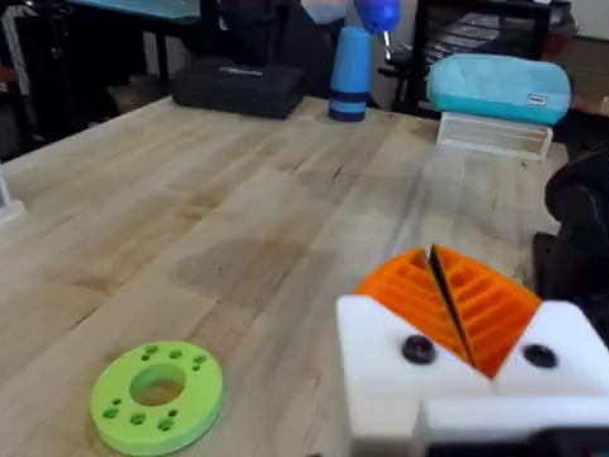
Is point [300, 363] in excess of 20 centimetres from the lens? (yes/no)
Yes
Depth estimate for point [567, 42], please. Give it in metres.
Depth: 1.75 metres.
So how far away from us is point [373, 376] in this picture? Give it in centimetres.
11 centimetres, roughly.
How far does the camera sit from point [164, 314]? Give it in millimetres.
Roughly 420 millimetres.
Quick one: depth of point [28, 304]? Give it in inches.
About 17 inches from the camera.
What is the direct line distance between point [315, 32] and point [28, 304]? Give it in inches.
Straight line: 64 inches.
